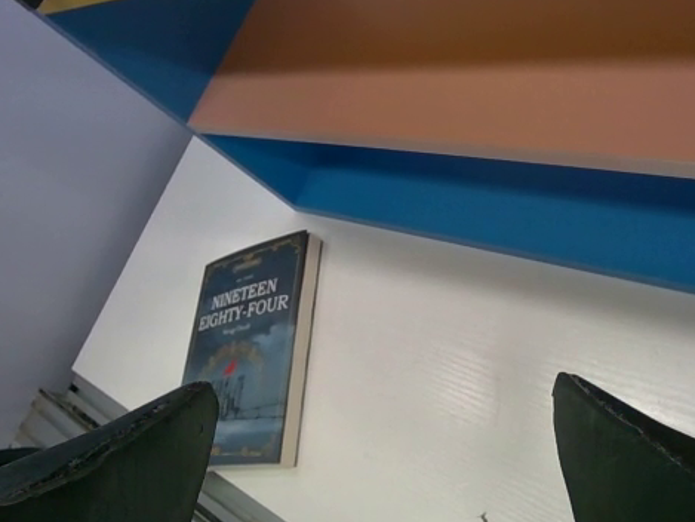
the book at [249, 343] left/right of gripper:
left
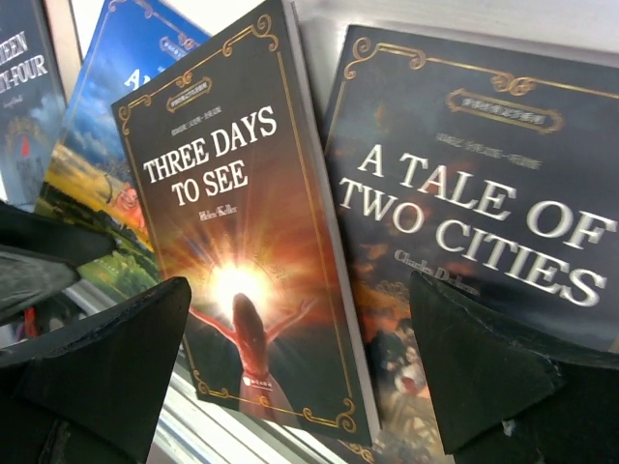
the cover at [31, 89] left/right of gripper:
left
